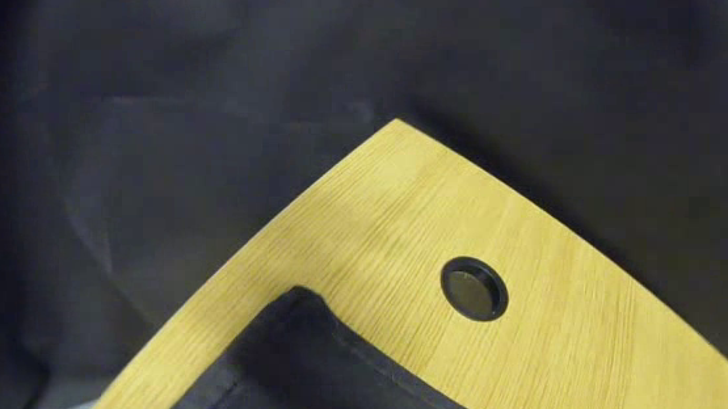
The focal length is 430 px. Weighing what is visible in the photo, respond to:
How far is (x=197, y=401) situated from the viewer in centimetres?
18.7

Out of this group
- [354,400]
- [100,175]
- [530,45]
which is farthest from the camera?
[100,175]

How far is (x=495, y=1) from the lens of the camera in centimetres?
31.0

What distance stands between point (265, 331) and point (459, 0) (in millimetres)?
336

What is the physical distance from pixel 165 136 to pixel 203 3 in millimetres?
195

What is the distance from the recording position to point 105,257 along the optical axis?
21.92 inches

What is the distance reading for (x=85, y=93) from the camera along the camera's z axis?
409mm

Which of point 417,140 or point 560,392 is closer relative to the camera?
point 560,392

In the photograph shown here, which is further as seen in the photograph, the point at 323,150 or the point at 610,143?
the point at 323,150

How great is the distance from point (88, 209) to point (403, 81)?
44.9 centimetres

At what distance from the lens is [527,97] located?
0.35m

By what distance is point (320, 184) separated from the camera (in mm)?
346

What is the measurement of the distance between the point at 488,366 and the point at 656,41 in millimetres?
313

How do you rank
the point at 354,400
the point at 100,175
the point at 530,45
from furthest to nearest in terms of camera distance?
the point at 100,175
the point at 530,45
the point at 354,400

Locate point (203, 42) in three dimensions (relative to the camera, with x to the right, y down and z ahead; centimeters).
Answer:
(-17.8, -21.7, 42.0)

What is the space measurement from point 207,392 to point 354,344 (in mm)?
95

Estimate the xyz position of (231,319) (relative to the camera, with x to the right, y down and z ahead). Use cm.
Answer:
(-8.1, 7.5, 23.4)

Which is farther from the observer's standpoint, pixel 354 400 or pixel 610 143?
pixel 610 143

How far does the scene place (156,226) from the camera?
554 millimetres

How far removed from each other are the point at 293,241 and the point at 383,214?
83 mm

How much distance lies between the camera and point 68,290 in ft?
1.86

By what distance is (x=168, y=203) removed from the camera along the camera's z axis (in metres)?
0.54

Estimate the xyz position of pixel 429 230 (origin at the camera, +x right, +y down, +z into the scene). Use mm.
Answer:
(54, 23, 343)
